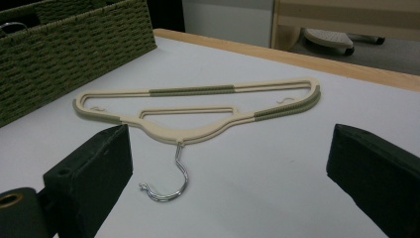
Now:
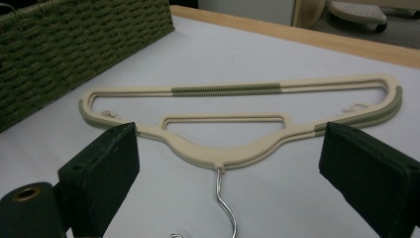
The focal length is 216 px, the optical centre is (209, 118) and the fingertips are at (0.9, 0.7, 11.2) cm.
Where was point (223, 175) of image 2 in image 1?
[183, 148]
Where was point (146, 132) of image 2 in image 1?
[126, 121]
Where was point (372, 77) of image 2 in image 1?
[301, 80]
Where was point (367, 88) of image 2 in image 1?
[298, 88]
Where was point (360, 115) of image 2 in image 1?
[287, 105]
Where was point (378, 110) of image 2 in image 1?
[301, 101]
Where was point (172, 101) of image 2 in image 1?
[149, 99]
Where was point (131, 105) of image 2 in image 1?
[116, 103]
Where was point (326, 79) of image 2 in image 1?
[268, 81]
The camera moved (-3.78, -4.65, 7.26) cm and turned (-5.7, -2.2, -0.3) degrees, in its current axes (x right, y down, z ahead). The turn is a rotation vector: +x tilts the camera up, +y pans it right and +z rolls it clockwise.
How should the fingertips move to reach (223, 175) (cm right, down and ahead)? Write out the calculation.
In image 1: (183, 148)
Lens distortion: small
With the camera's turn undone = (183, 148) rotated by (5.7, 2.2, 0.3) degrees = (191, 126)
Disparity in y = 126 - 175 = -49 px
Pixels from centre = 126 - 118 = 8 px
Depth = (focal length * move down - pixels from centre * move ahead) / disparity = (216 * (-4.65) - 8 * 7.26) / (-49) = (-1004.4 - 58.08) / (-49) = -1062.48 / (-49) = 21.7 cm
Right of the camera = (x - centre x) * depth / focal length = (223 - 209) * 21.7 / 216 = 1.4 cm
Down from the camera = (y - centre y) * depth / focal length = (175 - 118) * 21.7 / 216 = 5.7 cm
Offset = (right, down, depth) - fingertips = (1.4, 5.7, 21.7) - (0.9, 0.7, 11.2) = (0.5, 5.0, 10.5) cm
Between the fingers? no
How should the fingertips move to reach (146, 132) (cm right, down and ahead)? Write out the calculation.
In image 1: (126, 121)
Lens distortion: small
With the camera's turn undone = (126, 121) rotated by (5.7, 2.2, 0.3) degrees = (135, 99)
Disparity in y = 99 - 132 = -33 px
Pixels from centre = 99 - 118 = -19 px
Depth = (focal length * move down - pixels from centre * move ahead) / disparity = (216 * (-4.65) - (-19) * 7.26) / (-33) = (-1004.4 - (-137.94)) / (-33) = -866.46 / (-33) = 26.3 cm
Right of the camera = (x - centre x) * depth / focal length = (146 - 209) * 26.3 / 216 = -7.7 cm
Down from the camera = (y - centre y) * depth / focal length = (132 - 118) * 26.3 / 216 = 1.7 cm
Offset = (right, down, depth) - fingertips = (-7.7, 1.7, 26.3) - (0.9, 0.7, 11.2) = (-8.6, 1.0, 15.1) cm
Between the fingers? no
